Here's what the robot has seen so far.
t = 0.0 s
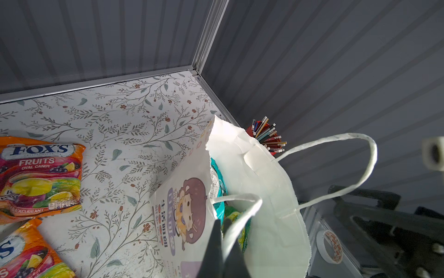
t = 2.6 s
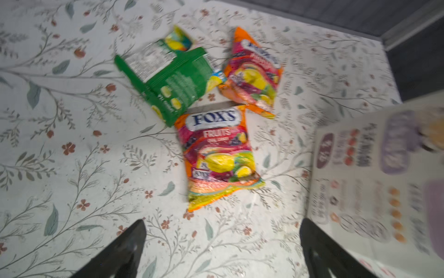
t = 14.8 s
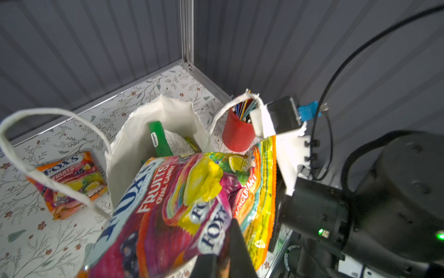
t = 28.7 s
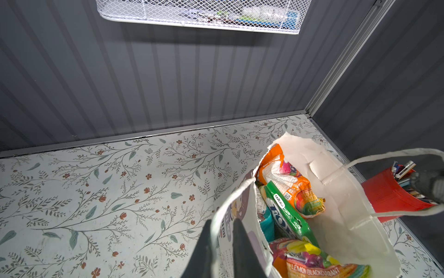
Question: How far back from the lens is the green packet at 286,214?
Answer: Approximately 0.266 metres.

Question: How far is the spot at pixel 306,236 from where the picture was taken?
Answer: Approximately 0.244 metres.

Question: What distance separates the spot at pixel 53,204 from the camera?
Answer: Approximately 0.381 metres.

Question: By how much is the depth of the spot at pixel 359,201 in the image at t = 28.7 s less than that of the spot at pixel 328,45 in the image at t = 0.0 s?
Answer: 0.159 metres.

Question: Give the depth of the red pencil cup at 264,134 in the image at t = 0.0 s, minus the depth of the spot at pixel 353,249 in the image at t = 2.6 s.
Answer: 0.267 metres.

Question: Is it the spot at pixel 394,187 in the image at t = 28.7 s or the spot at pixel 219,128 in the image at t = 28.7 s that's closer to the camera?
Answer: The spot at pixel 394,187 in the image at t = 28.7 s.

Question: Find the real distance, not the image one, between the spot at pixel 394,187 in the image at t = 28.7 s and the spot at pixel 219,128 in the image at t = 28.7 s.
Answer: Approximately 0.519 metres.

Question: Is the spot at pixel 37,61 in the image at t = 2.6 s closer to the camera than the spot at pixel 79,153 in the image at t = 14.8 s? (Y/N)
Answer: Y.

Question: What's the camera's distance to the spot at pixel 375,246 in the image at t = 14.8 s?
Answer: Approximately 0.129 metres.

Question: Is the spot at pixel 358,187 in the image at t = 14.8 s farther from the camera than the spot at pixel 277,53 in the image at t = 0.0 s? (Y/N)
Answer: N.

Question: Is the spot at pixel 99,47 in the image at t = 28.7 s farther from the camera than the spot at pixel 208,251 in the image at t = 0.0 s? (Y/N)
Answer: Y.

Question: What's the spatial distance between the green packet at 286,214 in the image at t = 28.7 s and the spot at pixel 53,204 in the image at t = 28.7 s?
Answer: Approximately 0.536 metres.

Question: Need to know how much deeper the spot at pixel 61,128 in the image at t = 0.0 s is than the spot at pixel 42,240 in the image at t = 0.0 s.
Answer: Approximately 0.103 metres.

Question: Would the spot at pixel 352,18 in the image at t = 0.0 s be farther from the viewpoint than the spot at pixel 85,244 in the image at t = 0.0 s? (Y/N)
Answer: Y.

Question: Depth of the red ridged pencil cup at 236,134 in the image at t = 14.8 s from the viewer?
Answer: Approximately 0.462 metres.

